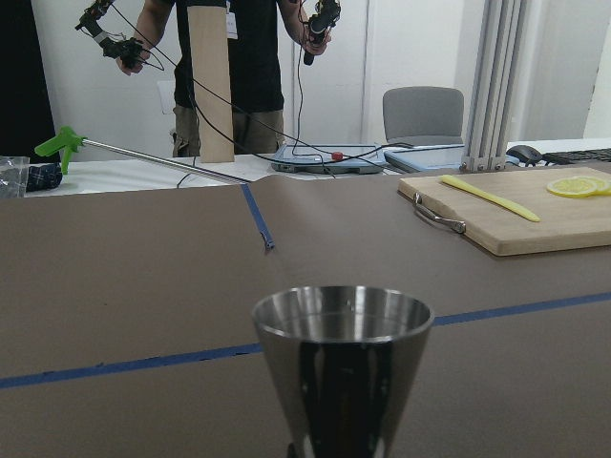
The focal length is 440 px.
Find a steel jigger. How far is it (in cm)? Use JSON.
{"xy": [342, 368], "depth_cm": 16.1}
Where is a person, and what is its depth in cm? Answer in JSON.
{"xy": [258, 67], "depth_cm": 154.1}
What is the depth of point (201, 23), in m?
1.115
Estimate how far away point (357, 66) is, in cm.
256.2
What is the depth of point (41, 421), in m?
0.242
